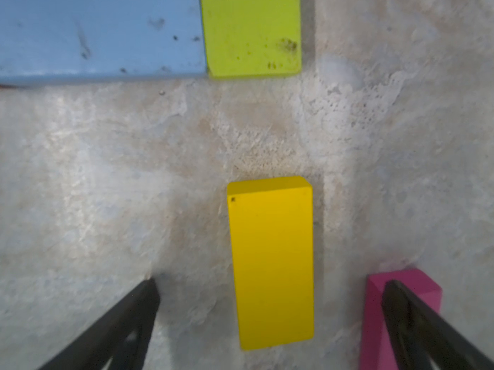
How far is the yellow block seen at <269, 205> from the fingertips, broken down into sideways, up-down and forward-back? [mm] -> Should be 3 mm left, 35 mm up and 7 mm forward.
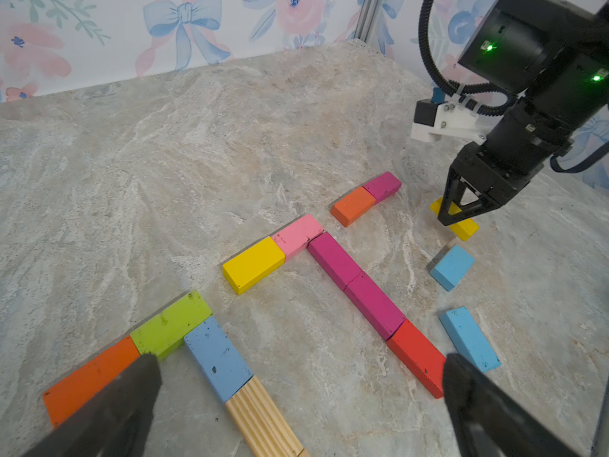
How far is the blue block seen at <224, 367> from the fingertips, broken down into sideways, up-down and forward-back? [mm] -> Should be 63 mm left, 138 mm down and 95 mm forward.
